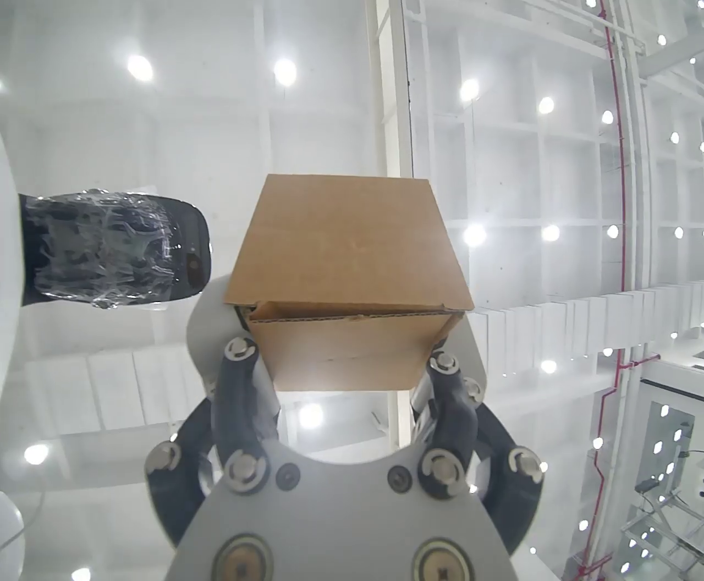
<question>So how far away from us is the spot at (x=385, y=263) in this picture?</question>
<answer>about 9.8 centimetres</answer>
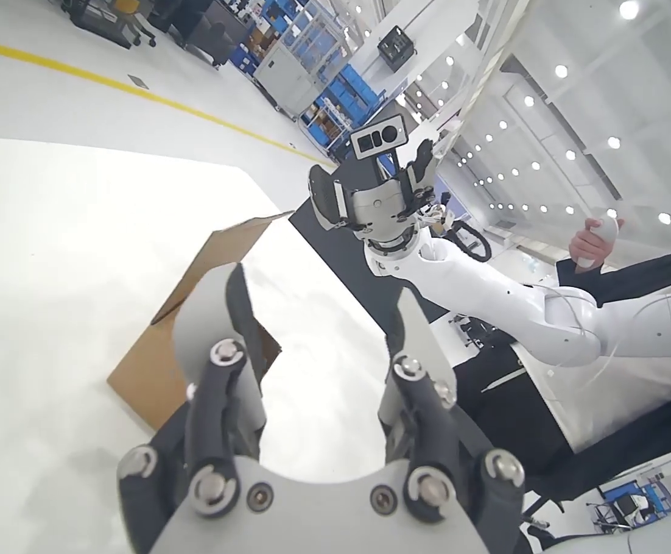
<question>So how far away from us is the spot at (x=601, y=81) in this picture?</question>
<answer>about 423.5 centimetres</answer>
